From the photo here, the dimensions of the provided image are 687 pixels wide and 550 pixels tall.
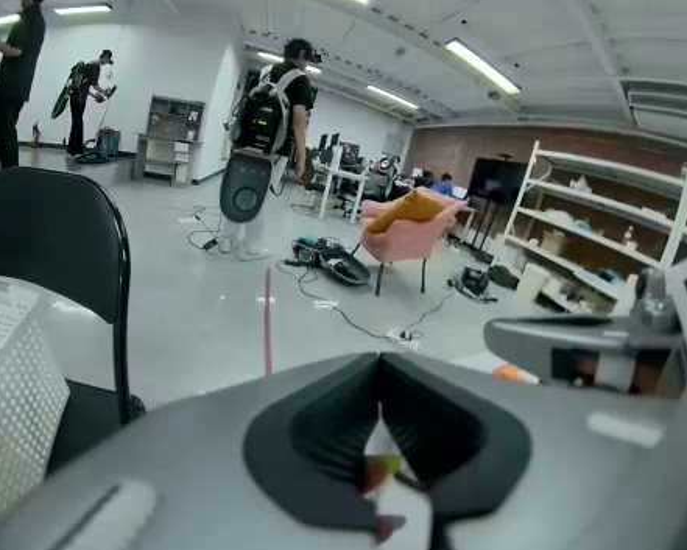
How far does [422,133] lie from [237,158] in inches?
237.49

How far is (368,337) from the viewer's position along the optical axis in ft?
4.386

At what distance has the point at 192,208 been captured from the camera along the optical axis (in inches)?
96.79

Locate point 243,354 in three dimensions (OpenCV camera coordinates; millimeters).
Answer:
(-452, 365, 1043)

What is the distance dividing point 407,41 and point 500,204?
2.798 m

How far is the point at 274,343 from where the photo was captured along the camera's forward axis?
1.153 metres

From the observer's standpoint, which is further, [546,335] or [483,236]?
[483,236]

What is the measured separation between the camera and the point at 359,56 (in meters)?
3.139

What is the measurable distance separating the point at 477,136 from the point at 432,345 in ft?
15.245

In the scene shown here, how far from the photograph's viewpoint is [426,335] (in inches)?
57.00

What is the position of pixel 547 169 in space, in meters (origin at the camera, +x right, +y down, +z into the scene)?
(3.051, -1.512, 2.512)

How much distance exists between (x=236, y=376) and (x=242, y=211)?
97.2 cm

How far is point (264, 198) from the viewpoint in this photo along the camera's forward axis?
1430 mm

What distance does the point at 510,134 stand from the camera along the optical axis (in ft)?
10.224

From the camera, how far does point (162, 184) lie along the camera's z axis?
295.1 cm

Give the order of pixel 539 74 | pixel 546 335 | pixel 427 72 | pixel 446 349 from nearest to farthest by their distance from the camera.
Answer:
1. pixel 546 335
2. pixel 446 349
3. pixel 539 74
4. pixel 427 72

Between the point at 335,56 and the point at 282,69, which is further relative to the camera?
the point at 335,56

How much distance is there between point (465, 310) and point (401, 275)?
679 mm

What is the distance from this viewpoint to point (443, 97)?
3.795m

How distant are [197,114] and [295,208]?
6.970 ft

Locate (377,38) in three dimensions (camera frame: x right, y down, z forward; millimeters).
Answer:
(393, -3431, 2376)

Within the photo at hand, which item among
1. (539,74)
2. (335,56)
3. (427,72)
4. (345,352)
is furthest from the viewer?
(335,56)

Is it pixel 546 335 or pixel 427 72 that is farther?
pixel 427 72
